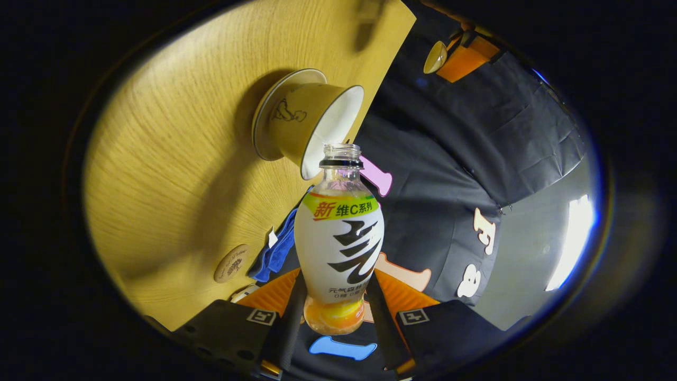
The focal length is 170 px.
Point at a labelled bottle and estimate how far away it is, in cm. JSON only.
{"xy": [339, 216], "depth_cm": 7.9}
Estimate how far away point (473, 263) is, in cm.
65.7
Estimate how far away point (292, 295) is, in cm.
8.6
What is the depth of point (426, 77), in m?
0.60
